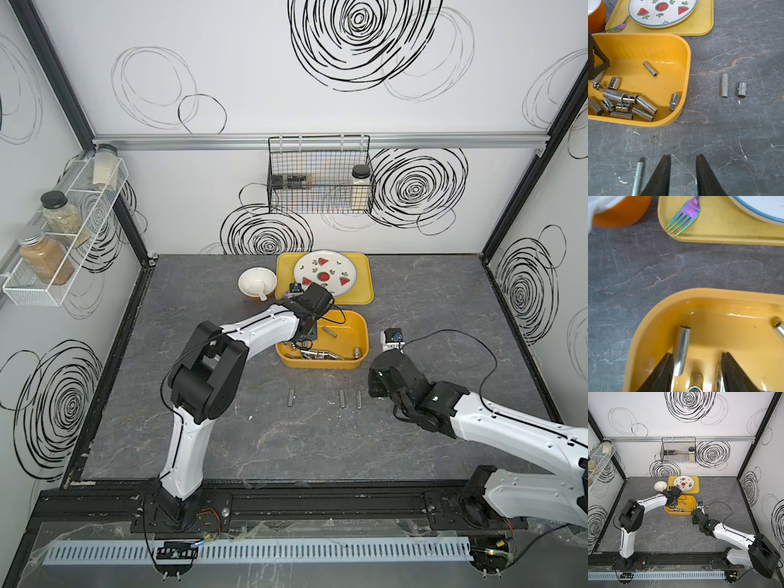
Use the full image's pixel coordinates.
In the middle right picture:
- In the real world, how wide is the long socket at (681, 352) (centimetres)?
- 1.6 cm
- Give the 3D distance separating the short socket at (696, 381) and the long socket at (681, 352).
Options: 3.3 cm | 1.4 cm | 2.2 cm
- 3.3 cm
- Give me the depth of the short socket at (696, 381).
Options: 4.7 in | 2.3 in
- 4.7 in
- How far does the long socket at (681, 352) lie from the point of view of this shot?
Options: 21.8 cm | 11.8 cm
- 11.8 cm
